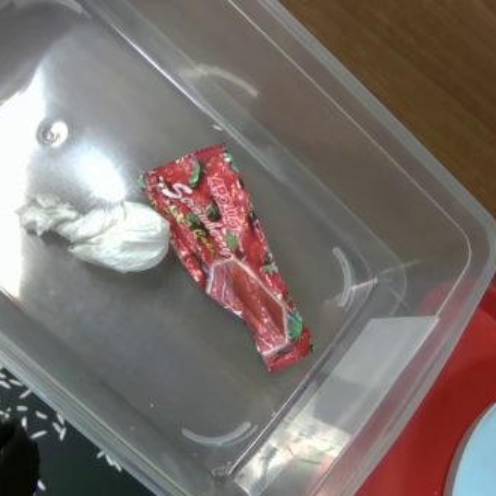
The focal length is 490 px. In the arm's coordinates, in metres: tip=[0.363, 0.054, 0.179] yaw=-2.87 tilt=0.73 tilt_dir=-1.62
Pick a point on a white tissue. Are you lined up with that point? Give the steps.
White tissue: at (116, 235)
Going straight down, the gripper lands at: (175, 406)
Gap right in the picture ~ -0.038 m
Gap up in the picture ~ 0.085 m
Picture right, in the arm's axes = (cos(yaw), sin(yaw)) = (cos(-2.87), sin(-2.87)) = (-0.963, -0.268)
Picture up, in the arm's axes = (-sin(yaw), cos(yaw)) = (0.268, -0.963)
Move = gap right * picture right + gap up * picture up = -0.038 * (-0.963, -0.268) + 0.085 * (0.268, -0.963) = (0.059, -0.072) m
New position = tip + move = (0.363, 0.054) + (0.059, -0.072) = (0.422, -0.018) m
Length of the move = sqrt(0.059**2 + (-0.072)**2) = 0.093 m
Lined up (within 0.02 m)? 0.093 >= 0.02, so no
